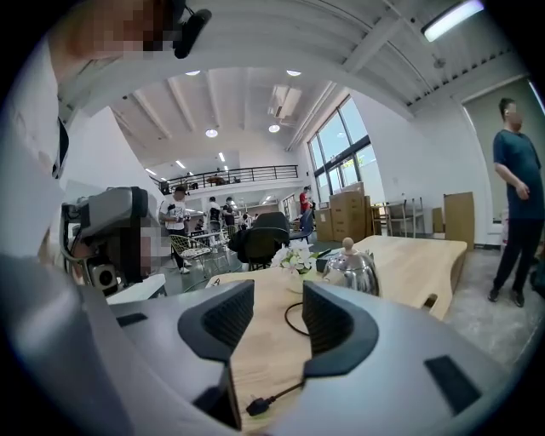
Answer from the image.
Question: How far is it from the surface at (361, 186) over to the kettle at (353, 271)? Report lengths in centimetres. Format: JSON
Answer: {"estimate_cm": 295.8}

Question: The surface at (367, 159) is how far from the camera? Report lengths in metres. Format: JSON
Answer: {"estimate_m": 3.023}

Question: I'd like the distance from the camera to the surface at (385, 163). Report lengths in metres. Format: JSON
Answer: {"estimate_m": 2.238}

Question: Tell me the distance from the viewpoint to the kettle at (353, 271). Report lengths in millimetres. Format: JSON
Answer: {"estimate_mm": 205}

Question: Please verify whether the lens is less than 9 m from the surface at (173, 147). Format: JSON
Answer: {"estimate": true}

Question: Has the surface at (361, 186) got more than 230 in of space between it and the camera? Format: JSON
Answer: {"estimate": false}

